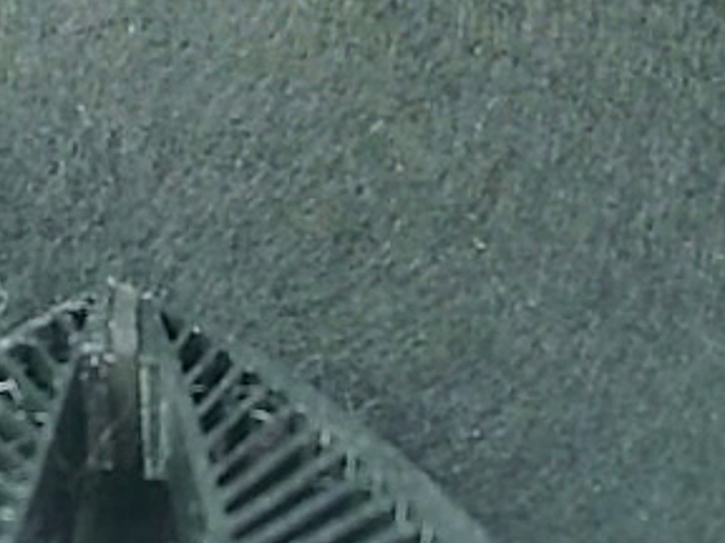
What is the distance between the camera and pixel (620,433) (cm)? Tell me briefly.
The range from the camera to pixel (620,433) is 14.4 cm.

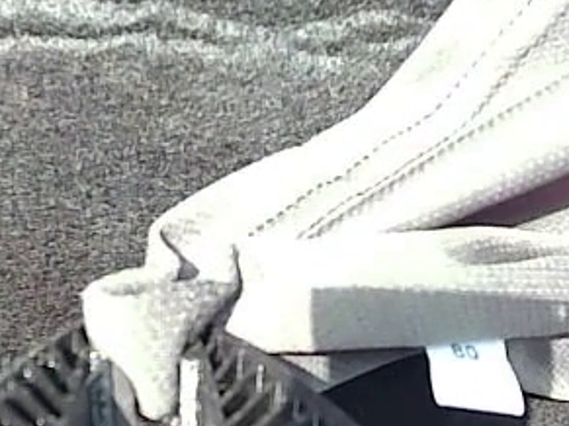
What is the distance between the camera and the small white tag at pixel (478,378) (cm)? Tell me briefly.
The range from the camera to the small white tag at pixel (478,378) is 15.7 cm.

